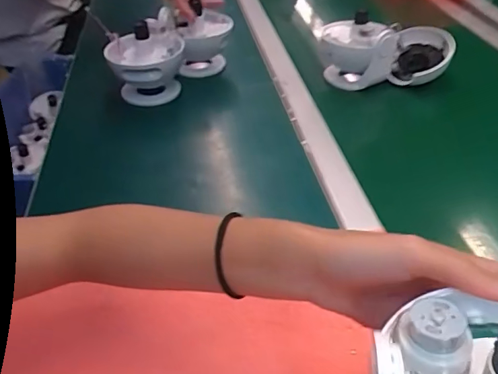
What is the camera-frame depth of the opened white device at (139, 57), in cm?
73.4
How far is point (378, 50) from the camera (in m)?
0.726
